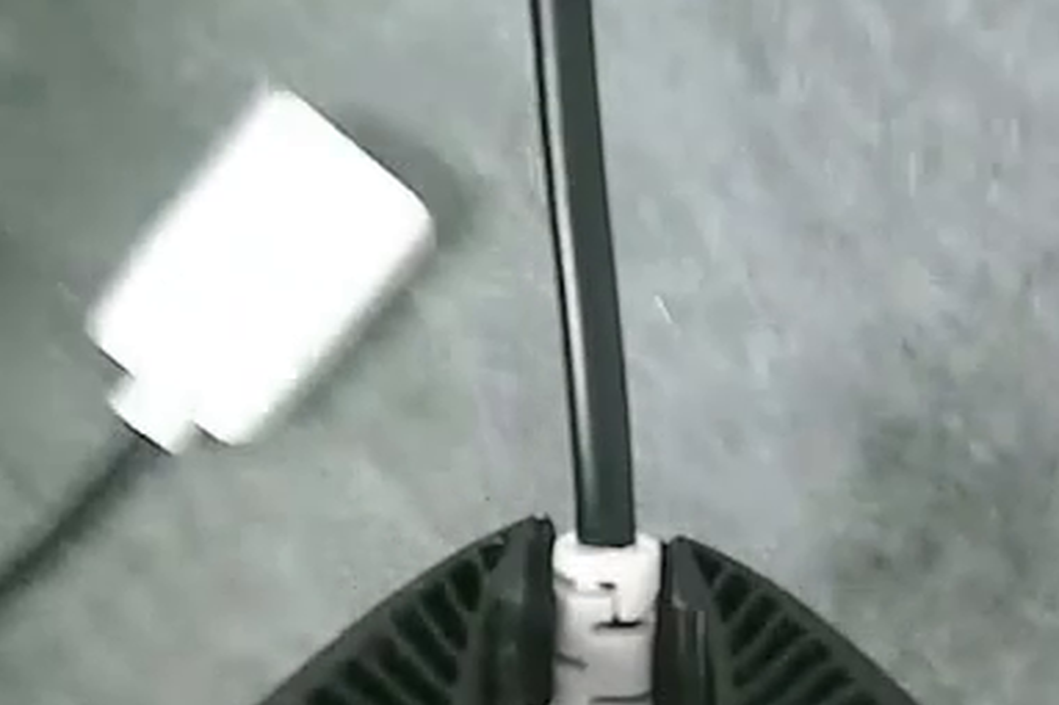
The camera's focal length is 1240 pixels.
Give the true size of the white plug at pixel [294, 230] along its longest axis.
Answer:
close to 5.8 cm
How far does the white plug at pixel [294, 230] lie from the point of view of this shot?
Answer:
The depth is 19.4 cm.
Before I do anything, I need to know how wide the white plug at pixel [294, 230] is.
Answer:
I'd estimate 3.3 cm.
